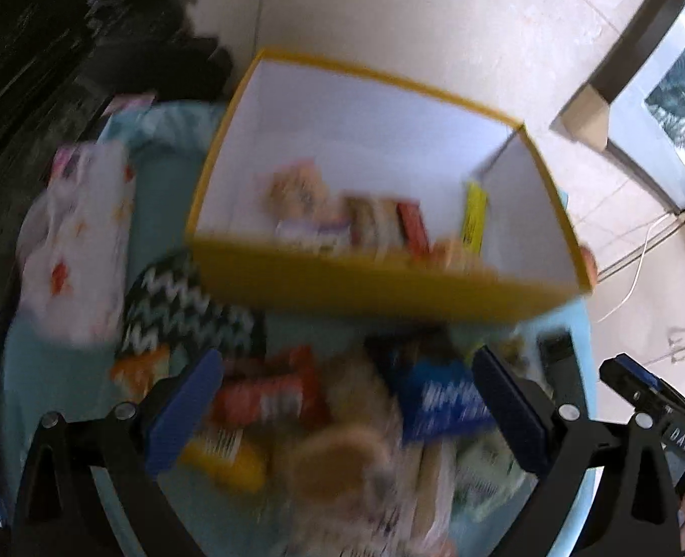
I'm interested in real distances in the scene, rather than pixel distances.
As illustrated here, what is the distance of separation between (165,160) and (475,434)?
1.336ft

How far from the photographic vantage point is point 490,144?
13.25 inches

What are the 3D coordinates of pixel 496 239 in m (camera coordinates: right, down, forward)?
(0.197, -0.048, 0.359)

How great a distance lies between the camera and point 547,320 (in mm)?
338

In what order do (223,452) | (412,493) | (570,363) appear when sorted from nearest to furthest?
(223,452), (412,493), (570,363)

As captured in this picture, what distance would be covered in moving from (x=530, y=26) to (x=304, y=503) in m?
0.54

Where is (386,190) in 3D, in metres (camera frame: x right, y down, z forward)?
(0.050, -0.100, 0.343)

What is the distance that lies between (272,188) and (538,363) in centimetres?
35.4

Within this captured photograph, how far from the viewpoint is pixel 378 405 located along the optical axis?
0.692ft

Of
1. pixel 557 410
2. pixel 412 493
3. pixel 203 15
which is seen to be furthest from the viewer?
pixel 203 15

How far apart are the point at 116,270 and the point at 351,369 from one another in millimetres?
205

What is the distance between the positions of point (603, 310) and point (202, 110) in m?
1.30

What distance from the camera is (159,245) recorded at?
24.8 centimetres

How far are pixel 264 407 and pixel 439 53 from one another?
17.03 inches

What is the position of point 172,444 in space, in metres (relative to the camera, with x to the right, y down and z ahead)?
(-0.046, 0.046, 0.067)

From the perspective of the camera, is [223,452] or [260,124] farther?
[260,124]

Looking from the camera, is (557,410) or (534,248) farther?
(534,248)

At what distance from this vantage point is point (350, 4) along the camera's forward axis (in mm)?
253

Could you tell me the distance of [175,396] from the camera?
7.3 centimetres

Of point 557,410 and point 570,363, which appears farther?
point 570,363

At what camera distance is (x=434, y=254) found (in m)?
0.29

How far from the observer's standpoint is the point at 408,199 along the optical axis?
0.34m

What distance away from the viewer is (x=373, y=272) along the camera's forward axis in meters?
0.17
